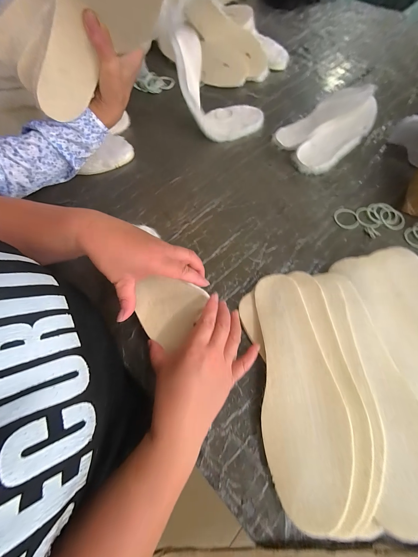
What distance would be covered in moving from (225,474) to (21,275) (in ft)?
1.002

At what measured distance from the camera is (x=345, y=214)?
0.398 metres

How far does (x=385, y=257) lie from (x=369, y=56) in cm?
71.5

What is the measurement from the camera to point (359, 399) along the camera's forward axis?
256mm

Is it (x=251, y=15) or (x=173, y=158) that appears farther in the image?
(x=251, y=15)

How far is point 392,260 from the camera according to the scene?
0.331 m

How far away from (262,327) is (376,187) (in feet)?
1.199

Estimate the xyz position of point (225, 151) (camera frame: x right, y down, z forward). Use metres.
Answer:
(0.038, -0.286, 0.486)

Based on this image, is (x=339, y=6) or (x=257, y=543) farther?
(x=339, y=6)

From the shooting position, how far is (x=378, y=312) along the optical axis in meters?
0.301

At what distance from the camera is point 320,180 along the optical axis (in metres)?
0.431

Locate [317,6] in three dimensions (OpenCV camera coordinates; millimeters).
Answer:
(362, -911, 683)

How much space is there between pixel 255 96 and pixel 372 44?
1.494 feet

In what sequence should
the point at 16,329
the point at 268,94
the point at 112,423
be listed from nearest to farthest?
the point at 16,329 < the point at 112,423 < the point at 268,94

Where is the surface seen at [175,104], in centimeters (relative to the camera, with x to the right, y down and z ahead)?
(-8.5, -45.3, 55.9)

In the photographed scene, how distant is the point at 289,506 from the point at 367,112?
0.677 metres

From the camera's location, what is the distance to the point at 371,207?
15.52 inches

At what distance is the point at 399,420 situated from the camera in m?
0.247

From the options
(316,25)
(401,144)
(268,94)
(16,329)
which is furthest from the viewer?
(316,25)

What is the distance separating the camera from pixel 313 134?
1.466 feet

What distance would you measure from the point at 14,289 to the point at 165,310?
0.546 ft

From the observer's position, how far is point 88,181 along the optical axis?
47.6 cm

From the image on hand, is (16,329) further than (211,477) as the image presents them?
No
